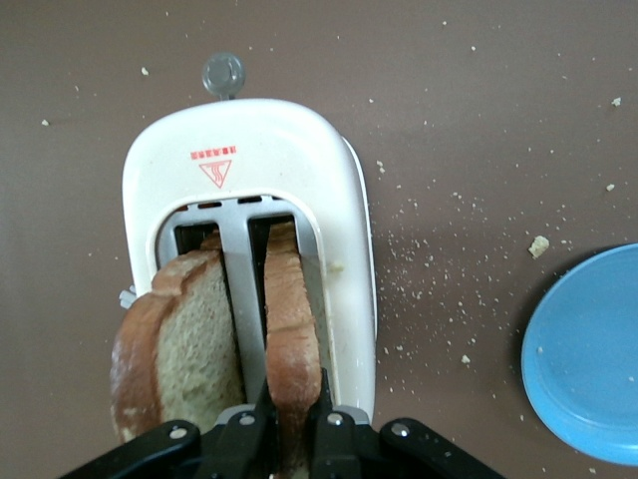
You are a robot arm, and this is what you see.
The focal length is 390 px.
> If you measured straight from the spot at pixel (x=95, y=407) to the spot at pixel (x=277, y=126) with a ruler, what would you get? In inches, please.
16 in
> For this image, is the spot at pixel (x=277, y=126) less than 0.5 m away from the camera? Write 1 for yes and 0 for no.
1
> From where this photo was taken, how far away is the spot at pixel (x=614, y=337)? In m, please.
0.34 m
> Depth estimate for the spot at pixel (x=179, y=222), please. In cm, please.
21 cm
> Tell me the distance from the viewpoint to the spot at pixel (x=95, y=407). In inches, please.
16 in
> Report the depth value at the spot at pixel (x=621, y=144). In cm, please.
32 cm
